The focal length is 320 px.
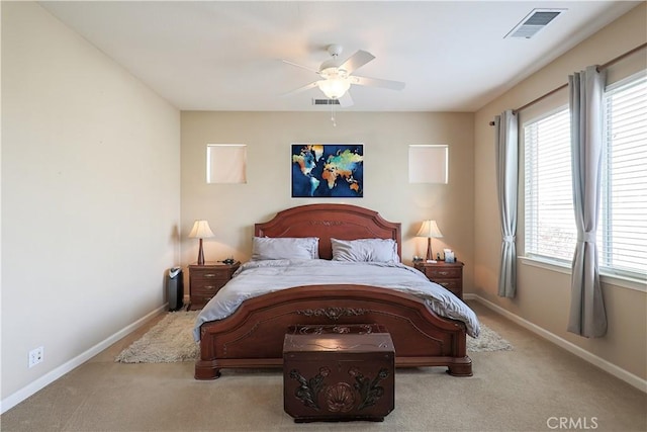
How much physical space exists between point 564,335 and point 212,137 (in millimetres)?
4840

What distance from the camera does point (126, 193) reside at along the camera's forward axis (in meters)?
3.44

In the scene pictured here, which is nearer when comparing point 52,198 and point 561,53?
point 52,198

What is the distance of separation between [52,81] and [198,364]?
8.00ft

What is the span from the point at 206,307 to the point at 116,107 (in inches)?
89.7

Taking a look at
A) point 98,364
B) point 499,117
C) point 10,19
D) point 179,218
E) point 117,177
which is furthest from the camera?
point 179,218

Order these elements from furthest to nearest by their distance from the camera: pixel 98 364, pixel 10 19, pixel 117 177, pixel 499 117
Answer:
pixel 499 117, pixel 117 177, pixel 98 364, pixel 10 19

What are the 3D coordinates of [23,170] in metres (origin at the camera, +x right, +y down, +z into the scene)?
(-2.07, -0.31, 2.22)

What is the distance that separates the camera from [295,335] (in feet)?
7.34

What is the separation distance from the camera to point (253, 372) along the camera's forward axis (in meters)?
2.59

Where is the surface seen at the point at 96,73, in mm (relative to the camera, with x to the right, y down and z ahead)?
(-2085, -1309, 2955)

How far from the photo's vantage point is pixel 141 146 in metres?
3.72

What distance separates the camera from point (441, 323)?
2508 mm

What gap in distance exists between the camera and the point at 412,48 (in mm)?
2920

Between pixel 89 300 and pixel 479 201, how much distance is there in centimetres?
480

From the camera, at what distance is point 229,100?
427 centimetres

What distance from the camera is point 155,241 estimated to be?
4047 millimetres

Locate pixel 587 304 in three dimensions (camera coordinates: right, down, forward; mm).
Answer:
(2116, 704, 2574)

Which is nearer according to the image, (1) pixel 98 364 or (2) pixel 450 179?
(1) pixel 98 364

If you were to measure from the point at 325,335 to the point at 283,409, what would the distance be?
53cm

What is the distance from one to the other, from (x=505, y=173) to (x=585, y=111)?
123 centimetres

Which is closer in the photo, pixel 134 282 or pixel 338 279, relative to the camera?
pixel 338 279

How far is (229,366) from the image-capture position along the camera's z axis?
2.51 metres
